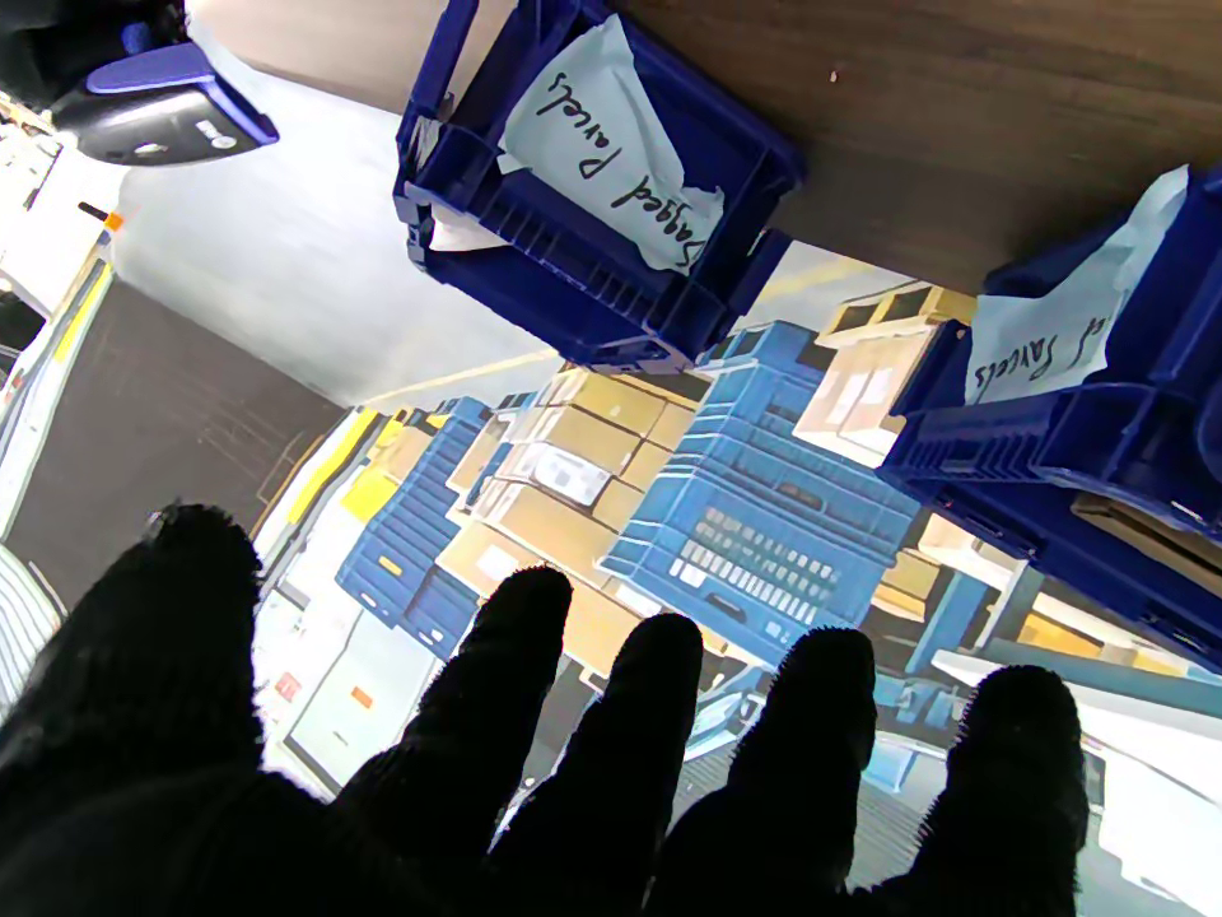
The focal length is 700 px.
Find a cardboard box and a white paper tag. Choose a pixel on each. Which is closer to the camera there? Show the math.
Cardboard box: pixel (610, 399), depth: about 62.6 cm
White paper tag: pixel (587, 138), depth: about 37.1 cm
Comparison: 37.1 < 62.6
Answer: white paper tag
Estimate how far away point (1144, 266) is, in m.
0.267
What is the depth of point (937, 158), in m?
0.350
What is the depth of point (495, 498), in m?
0.629
